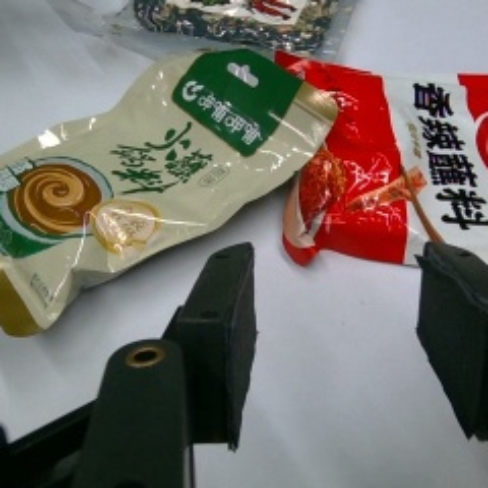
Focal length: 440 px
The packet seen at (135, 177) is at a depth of 21.8cm.
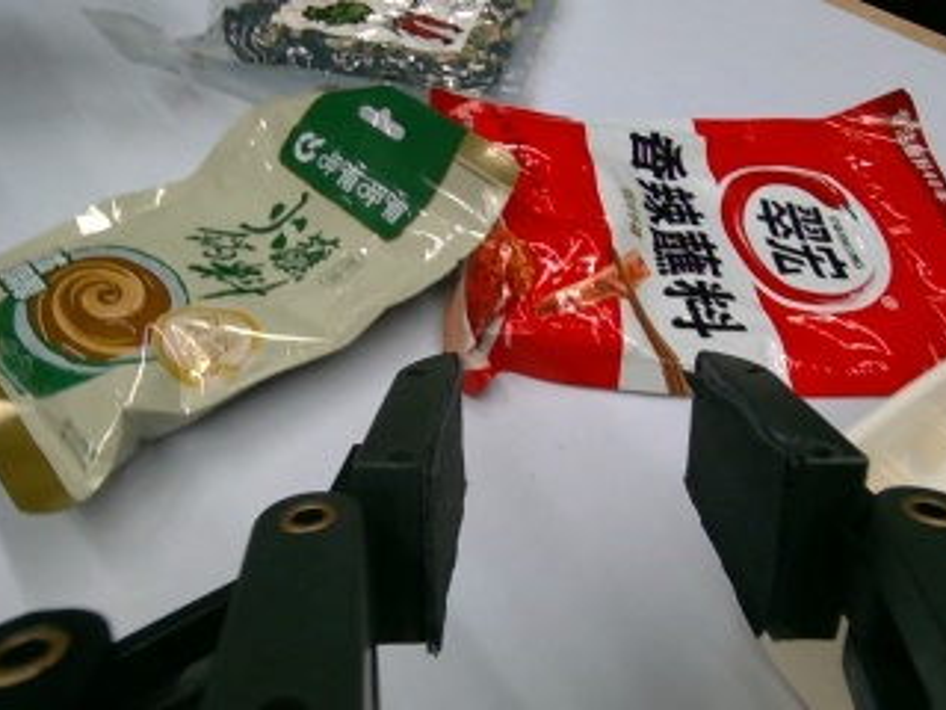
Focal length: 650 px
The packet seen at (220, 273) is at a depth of 21.5cm.
